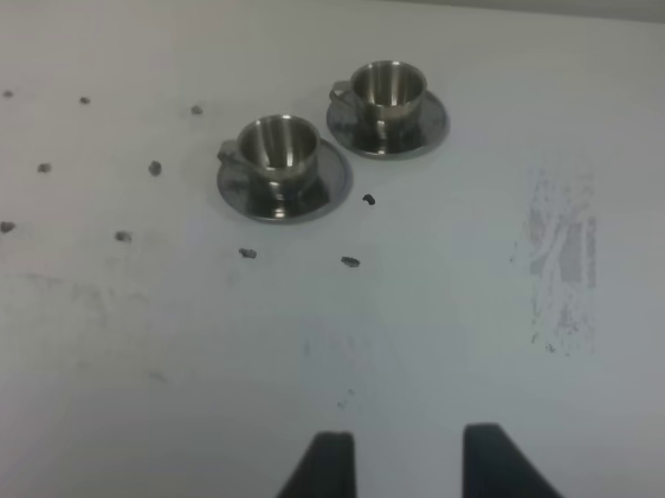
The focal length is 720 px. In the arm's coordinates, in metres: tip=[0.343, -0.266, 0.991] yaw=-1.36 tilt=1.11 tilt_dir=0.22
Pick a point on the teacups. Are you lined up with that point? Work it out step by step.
Teacups: at (277, 142)
Spot straight below the gripper: below the picture
Offset right in the picture ≈ -0.065 m
Offset up in the picture ≈ 0.359 m
Picture right, in the arm's axes = (cos(yaw), sin(yaw)) = (cos(-1.36), sin(-1.36)) = (0.209, -0.978)
Picture up, in the arm's axes = (-sin(yaw), cos(yaw)) = (0.978, 0.209)
Move = offset right × picture right + offset up × picture up = -0.065 × (0.209, -0.978) + 0.359 × (0.978, 0.209) = (0.338, 0.139) m
Target = tip + move = (0.343, -0.266) + (0.338, 0.139) = (0.681, -0.127) m
Length of the move = √(0.338² + 0.139²) = 0.365 m
Lined up (within 0.02 m)? 0.365 ≥ 0.02, so no
